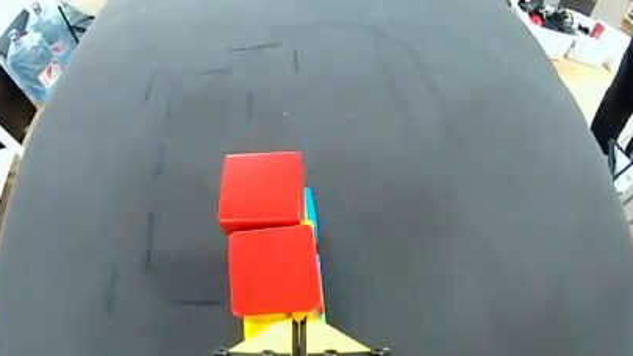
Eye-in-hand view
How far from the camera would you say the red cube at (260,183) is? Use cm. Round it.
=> 12 centimeters
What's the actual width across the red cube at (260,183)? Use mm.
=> 31 millimeters
